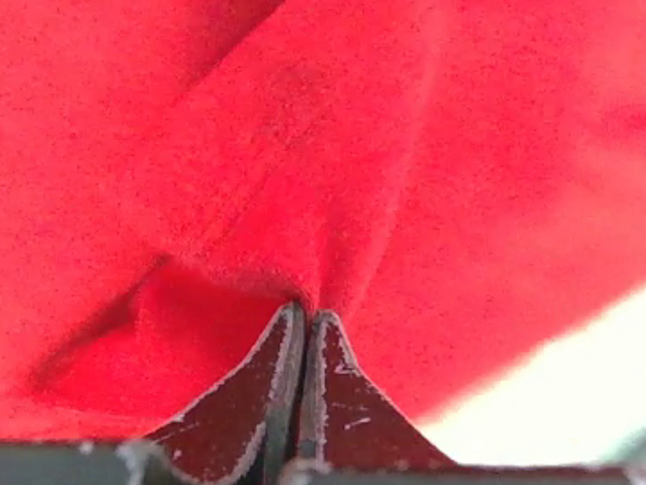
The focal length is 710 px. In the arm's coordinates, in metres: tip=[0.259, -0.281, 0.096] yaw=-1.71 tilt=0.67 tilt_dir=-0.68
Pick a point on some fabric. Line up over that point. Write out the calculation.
Fabric: at (433, 74)
Going straight down, the gripper lands at: (234, 232)
Error right in the picture ≈ 0.064 m
Error up in the picture ≈ 0.044 m
Picture right, in the arm's axes = (cos(yaw), sin(yaw)) = (cos(-1.71), sin(-1.71)) = (-0.139, -0.990)
Picture up, in the arm's axes = (-sin(yaw), cos(yaw)) = (0.990, -0.139)
Move = error right × picture right + error up × picture up = 0.064 × (-0.139, -0.990) + 0.044 × (0.990, -0.139) = (0.035, -0.069) m
Goal = tip + move = (0.259, -0.281) + (0.035, -0.069) = (0.294, -0.350) m
Distance to move = √(0.035² + (-0.069)²) = 0.077 m
Already lined up (within 0.02 m)? 0.077 ≥ 0.02, so no
